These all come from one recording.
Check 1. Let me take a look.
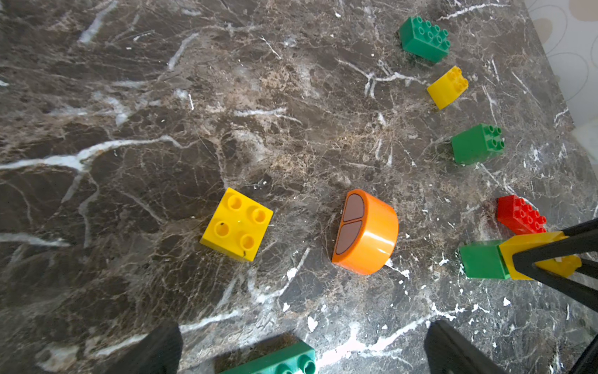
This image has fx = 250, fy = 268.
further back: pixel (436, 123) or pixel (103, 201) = pixel (436, 123)
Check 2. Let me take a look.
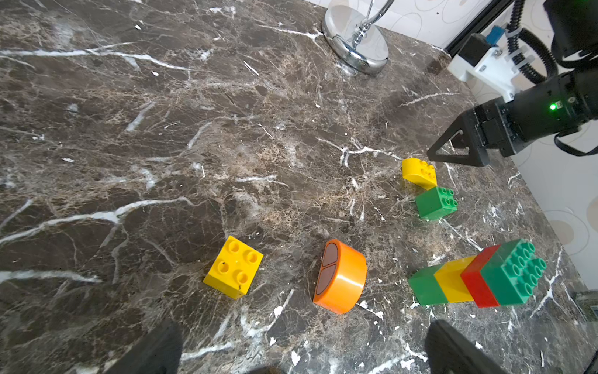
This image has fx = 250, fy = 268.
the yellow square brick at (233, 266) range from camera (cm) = 18.6
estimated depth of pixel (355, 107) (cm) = 40.7
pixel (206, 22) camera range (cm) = 33.9
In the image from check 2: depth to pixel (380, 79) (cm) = 47.9
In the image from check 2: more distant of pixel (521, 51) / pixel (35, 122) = pixel (521, 51)
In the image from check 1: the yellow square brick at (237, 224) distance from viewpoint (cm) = 14.5
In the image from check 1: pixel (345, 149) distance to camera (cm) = 24.2
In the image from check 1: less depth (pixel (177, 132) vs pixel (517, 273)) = pixel (177, 132)
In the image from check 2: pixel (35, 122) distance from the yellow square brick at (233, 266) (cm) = 19.7
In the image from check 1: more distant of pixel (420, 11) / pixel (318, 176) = pixel (420, 11)
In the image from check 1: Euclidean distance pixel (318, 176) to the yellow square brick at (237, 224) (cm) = 9.9
